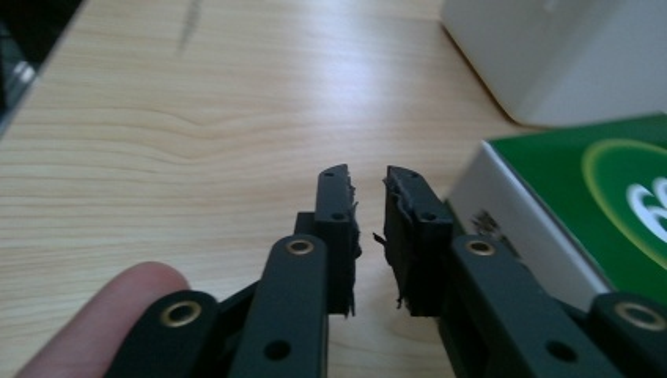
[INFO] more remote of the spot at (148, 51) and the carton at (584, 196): the spot at (148, 51)
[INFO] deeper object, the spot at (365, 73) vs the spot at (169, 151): the spot at (365, 73)
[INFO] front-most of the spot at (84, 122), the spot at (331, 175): the spot at (331, 175)
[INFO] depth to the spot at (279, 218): 16.1 cm
